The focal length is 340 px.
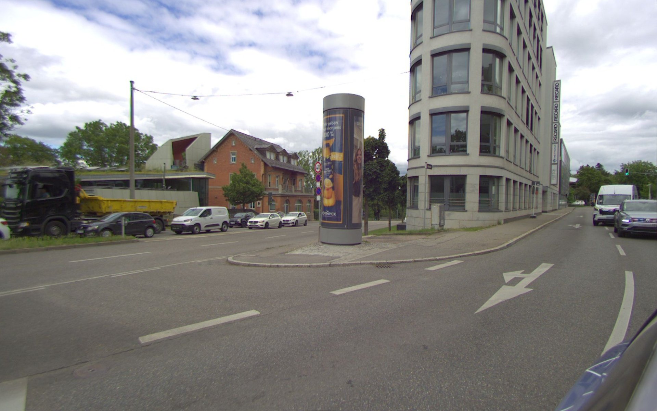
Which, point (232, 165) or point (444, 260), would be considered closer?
point (444, 260)

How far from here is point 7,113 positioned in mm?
17547

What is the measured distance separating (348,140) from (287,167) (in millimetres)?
43687

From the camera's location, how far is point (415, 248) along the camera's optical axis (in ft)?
34.4

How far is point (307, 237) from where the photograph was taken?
2339 cm

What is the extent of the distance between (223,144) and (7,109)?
34.3 metres

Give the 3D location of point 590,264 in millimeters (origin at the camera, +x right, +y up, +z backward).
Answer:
(6196, -1409, -7907)

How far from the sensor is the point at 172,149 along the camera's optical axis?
55594 mm

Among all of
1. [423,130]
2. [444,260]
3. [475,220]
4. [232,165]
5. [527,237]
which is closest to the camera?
[444,260]

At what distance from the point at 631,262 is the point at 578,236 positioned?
6.31 metres

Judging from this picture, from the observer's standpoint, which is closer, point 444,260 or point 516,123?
point 444,260

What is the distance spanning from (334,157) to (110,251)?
9.46m

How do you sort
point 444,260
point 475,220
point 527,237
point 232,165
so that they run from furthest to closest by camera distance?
1. point 232,165
2. point 475,220
3. point 527,237
4. point 444,260

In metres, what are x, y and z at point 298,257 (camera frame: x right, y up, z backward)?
(-0.73, -1.58, -9.94)

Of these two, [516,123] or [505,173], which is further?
[516,123]

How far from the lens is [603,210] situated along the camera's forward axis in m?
21.8

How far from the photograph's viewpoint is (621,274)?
267 inches

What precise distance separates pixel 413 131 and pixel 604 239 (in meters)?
12.5

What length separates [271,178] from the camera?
50.4 m

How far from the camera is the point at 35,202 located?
1708 centimetres

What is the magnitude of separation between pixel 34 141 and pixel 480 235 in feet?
229

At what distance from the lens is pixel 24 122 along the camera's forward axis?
17.2 m

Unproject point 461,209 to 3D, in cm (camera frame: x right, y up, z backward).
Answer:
(784, -43, -1933)
